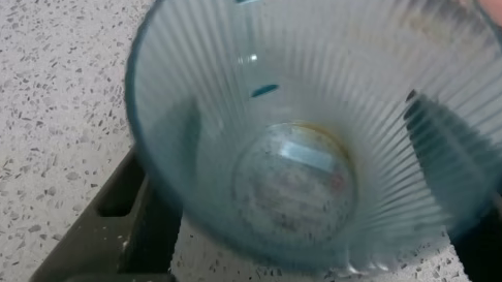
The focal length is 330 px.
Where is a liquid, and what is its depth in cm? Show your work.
Location: (294, 180)
Opposite edges: (232, 179), (355, 189)
Apparent size = √((355 - 232)² + (189 - 179)²) = 123 px
Physical size ≈ 5.7 cm
Distance from the camera = focal length · physical size / apparent size = 330 · 5.7 / 123 = 15.3 cm
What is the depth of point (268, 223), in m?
0.151
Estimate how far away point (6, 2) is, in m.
0.221
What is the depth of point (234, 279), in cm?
15.0
